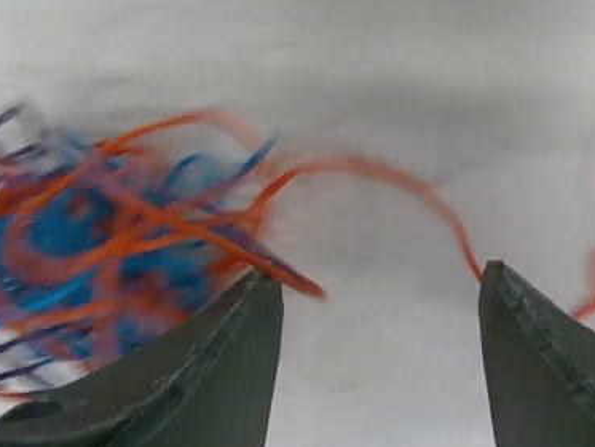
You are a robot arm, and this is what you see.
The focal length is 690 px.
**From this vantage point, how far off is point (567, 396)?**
I'd estimate 7.7 cm.

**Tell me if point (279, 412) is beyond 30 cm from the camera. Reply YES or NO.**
NO

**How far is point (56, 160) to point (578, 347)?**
Around 16.4 cm, point to point.

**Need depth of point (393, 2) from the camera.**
About 17.4 cm from the camera.

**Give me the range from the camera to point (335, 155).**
I'd say 18.8 cm.

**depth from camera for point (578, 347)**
9.3 cm, roughly.

